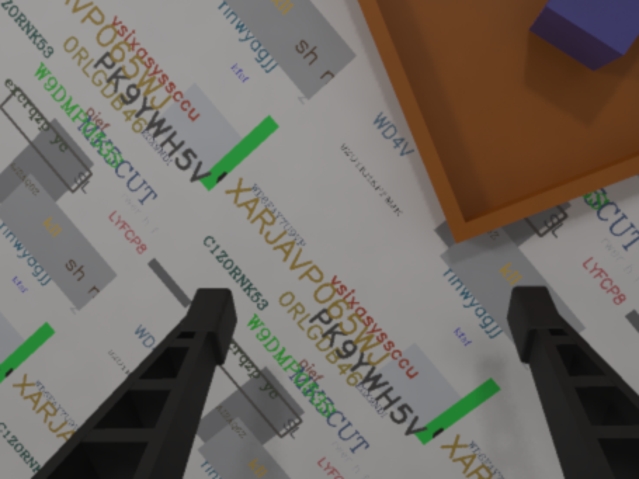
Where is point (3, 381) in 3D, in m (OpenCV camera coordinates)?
(-0.157, 0.070, 0.276)

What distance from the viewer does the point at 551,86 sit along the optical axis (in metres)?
0.19

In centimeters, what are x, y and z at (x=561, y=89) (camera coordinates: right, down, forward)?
(9.7, -6.0, 19.0)

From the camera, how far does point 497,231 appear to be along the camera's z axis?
0.21 metres

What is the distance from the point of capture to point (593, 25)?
156 millimetres

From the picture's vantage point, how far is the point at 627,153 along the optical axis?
18.8 cm

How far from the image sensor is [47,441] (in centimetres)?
27.6

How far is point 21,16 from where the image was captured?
0.789ft

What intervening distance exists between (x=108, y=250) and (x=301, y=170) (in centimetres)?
10.1

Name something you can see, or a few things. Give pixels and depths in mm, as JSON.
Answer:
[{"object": "tray", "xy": [531, 96], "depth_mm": 193}]

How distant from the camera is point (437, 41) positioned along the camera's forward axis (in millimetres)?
198

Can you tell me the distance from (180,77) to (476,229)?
145 mm

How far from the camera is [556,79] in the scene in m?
0.19
